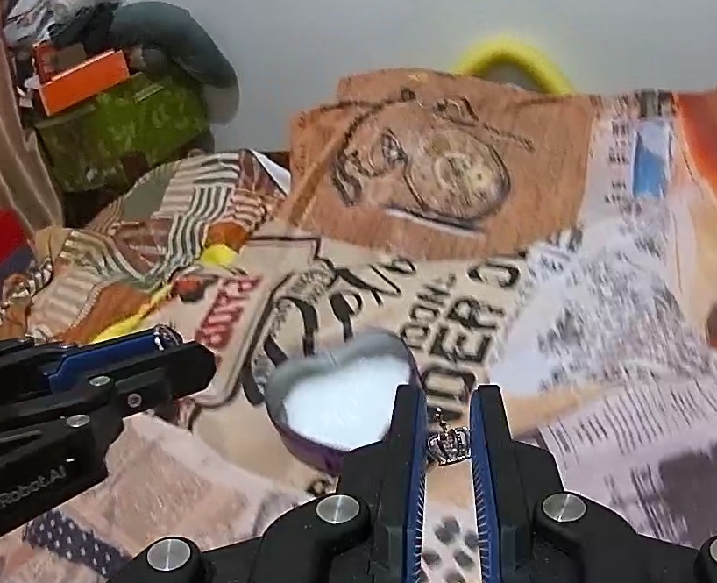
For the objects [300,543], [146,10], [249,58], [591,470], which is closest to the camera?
[300,543]

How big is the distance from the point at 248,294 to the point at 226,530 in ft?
0.709

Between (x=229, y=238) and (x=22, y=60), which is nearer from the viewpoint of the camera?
(x=229, y=238)

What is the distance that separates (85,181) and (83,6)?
1.870 feet

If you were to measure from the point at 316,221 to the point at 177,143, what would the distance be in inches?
49.93

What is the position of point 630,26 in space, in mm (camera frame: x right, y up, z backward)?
(670, 674, -1123)

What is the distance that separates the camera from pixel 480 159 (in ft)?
2.123

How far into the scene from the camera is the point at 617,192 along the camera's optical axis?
0.608 m

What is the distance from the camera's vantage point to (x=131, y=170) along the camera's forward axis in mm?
1278

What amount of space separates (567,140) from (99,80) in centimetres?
130.8

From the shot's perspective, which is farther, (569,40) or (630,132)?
(569,40)

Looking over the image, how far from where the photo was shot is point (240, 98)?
1.751 meters

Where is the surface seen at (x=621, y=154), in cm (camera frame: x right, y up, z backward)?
(35.2, 18.6, -65.6)

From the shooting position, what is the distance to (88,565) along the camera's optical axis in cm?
27.9

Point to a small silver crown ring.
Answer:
(451,445)

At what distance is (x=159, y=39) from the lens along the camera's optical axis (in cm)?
145.0

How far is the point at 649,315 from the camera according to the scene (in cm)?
33.9

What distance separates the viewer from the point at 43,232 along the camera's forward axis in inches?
39.96
